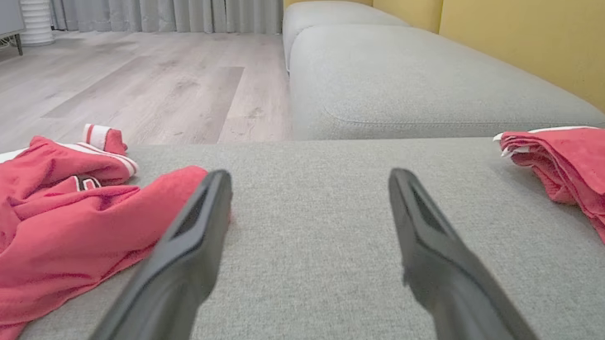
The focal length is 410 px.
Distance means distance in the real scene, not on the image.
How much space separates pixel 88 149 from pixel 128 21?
11.691 ft

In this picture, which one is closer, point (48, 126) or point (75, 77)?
point (48, 126)

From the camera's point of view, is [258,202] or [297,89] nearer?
[258,202]

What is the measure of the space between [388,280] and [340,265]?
0.107 feet

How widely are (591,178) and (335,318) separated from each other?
222mm

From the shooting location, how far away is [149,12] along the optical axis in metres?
3.418

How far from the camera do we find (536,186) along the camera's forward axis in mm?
364

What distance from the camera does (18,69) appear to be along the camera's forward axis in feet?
7.235

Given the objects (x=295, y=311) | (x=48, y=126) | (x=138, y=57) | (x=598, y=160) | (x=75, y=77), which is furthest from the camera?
(x=138, y=57)

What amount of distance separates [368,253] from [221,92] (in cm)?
173.4

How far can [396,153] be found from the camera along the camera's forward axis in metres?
0.438

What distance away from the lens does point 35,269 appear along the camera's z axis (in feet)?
0.757

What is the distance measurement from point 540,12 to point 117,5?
3380mm

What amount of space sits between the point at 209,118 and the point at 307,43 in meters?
0.516

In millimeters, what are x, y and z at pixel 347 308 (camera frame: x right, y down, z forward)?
(27, 81, 241)

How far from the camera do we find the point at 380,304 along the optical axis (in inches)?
9.59

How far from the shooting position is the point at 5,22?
2333 millimetres

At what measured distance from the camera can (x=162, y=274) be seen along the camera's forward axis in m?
0.070

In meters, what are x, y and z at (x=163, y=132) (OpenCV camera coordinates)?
(-0.500, -0.136, 1.453)

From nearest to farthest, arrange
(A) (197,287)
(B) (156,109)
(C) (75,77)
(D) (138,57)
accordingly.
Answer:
(A) (197,287) → (B) (156,109) → (C) (75,77) → (D) (138,57)

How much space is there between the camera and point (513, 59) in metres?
1.100

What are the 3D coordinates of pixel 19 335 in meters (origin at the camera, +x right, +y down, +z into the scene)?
(-0.155, 0.091, 0.223)

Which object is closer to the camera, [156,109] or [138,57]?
[156,109]
